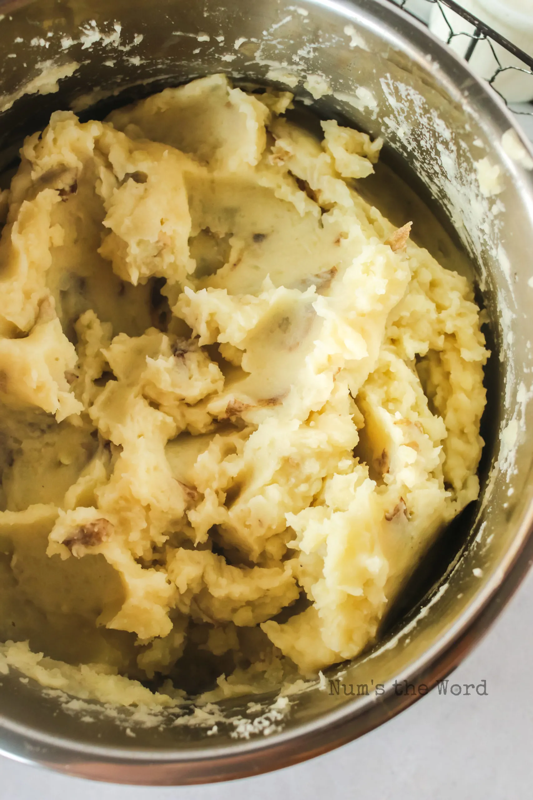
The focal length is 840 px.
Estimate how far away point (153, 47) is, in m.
0.338
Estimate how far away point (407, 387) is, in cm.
32.9
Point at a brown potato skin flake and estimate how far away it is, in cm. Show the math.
Pixel: (90, 534)
Endpoints: (65, 546), (112, 525)
Span in the image = sqrt((112 - 65)^2 + (546 - 525)^2) = 51 px
Actual span: about 1.9 cm
Depth = focal length * actual span / span in the image = 840 * 1.9 / 51 = 31.3 cm
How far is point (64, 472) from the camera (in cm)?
33.7
